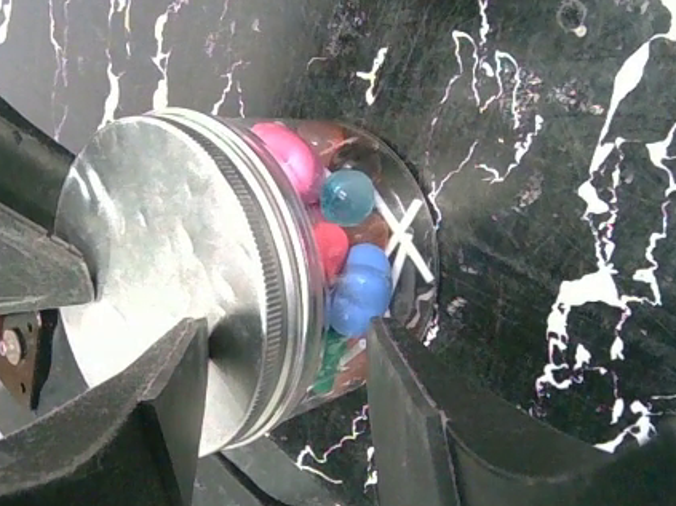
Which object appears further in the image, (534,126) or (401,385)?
(534,126)

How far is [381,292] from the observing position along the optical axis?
167mm

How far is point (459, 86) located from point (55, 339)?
26.4cm

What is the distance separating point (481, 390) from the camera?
0.102 meters

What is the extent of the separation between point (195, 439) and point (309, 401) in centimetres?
3.1

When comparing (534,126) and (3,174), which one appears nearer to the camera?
(534,126)

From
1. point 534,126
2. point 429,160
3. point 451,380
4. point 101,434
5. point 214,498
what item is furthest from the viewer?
point 214,498

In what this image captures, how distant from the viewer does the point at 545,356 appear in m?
0.173

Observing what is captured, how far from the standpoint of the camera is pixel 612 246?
6.22 inches

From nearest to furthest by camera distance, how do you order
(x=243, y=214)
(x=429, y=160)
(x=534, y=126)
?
(x=243, y=214), (x=534, y=126), (x=429, y=160)

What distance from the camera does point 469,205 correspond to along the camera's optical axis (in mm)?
180

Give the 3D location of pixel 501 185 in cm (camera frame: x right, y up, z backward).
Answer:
(4.0, 1.7, -17.3)

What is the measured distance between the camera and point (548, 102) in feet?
0.532

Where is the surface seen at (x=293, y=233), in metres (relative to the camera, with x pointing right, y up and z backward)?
(-0.010, 0.004, -0.149)

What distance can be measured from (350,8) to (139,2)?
0.346 feet

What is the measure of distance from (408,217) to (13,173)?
0.111 metres

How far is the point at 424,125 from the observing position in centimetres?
18.5

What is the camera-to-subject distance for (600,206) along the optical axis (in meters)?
0.158

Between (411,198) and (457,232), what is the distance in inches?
0.59

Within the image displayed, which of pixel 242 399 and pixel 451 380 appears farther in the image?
pixel 242 399

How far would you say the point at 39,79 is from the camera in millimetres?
318

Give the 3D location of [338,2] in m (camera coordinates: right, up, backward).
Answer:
(0.000, 0.072, -0.197)

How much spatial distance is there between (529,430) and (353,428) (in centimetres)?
13.6
